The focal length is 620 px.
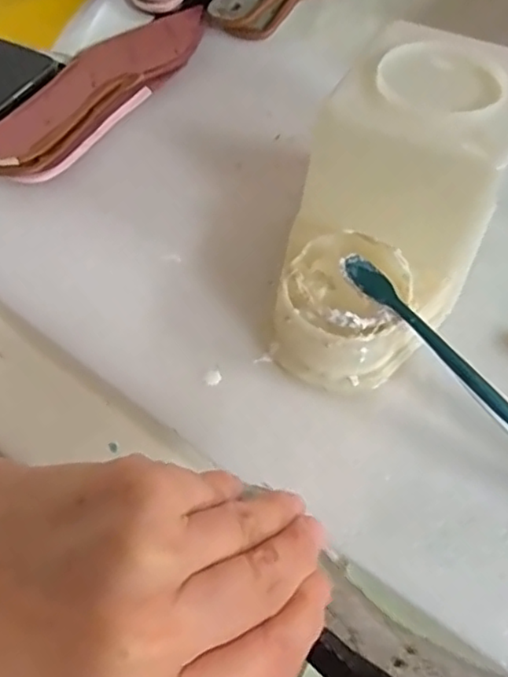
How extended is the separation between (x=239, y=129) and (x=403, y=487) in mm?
297

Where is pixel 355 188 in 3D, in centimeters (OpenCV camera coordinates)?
(5.5, -8.2, 34.4)

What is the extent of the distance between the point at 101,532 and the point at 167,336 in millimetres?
229

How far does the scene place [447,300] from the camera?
1.273 feet

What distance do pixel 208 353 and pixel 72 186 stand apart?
6.38 inches

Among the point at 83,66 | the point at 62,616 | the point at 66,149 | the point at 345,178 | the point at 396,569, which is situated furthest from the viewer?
the point at 83,66

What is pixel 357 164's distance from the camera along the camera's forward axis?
33.7 cm

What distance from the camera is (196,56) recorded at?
52.1 centimetres

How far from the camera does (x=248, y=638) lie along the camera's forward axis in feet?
0.527

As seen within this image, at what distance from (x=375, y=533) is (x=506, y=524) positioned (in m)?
0.064

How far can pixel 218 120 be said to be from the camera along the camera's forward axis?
48.4 centimetres

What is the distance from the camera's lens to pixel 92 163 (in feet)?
1.431

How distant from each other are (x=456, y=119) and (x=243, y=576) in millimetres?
258

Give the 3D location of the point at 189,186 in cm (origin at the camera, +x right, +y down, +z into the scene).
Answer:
(-4.7, -11.1, 44.6)

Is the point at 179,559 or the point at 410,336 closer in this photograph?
the point at 179,559

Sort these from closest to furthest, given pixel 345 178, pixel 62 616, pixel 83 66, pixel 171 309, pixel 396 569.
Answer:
1. pixel 62 616
2. pixel 396 569
3. pixel 345 178
4. pixel 171 309
5. pixel 83 66

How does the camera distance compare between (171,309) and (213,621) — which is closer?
(213,621)

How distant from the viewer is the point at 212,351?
0.369 m

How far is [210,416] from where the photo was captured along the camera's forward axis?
0.340 meters

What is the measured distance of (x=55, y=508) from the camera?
6.37 inches

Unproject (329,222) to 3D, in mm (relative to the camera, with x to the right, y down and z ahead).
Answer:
(43, -67, 361)

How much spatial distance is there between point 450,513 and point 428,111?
0.204 meters

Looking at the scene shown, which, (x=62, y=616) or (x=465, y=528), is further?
(x=465, y=528)
